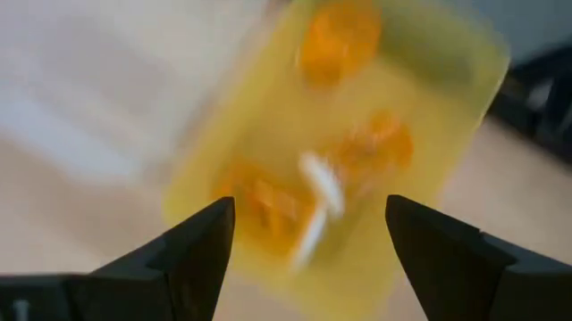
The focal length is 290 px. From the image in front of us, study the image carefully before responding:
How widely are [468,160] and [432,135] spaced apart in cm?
4.0

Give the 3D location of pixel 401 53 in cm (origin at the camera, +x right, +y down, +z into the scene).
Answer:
(8.4, -7.9, 21.1)

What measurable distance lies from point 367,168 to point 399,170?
0.025 m

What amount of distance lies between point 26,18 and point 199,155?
15.5 cm

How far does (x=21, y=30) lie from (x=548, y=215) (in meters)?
0.424

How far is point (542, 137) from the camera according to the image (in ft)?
0.754

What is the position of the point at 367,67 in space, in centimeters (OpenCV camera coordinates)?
(6.0, -7.1, 21.6)

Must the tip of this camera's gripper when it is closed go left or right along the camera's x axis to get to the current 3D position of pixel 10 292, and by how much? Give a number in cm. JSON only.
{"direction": "left", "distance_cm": 4.4}

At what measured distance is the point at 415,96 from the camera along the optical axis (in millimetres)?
216

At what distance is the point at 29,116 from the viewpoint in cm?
20.0

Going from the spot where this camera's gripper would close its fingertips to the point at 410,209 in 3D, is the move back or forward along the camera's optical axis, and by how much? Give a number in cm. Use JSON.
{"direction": "back", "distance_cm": 1.8}

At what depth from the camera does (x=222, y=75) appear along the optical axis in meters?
0.211

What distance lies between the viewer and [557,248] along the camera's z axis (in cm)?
23.3

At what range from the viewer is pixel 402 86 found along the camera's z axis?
0.705 ft

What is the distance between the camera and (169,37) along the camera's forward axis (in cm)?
20.9

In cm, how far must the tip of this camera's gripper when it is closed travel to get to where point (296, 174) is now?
10.2

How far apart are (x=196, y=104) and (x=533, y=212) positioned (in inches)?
11.00

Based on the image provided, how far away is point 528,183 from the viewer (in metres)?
0.232

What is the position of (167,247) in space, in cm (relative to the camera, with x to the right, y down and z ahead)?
(-2.8, 2.0, 6.7)

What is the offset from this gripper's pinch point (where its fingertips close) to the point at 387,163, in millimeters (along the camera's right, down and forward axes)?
(64, -17, 108)

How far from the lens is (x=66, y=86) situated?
0.202m

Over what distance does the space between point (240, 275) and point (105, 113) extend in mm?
152

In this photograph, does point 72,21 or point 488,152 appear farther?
point 488,152

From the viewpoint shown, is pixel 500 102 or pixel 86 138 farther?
pixel 500 102
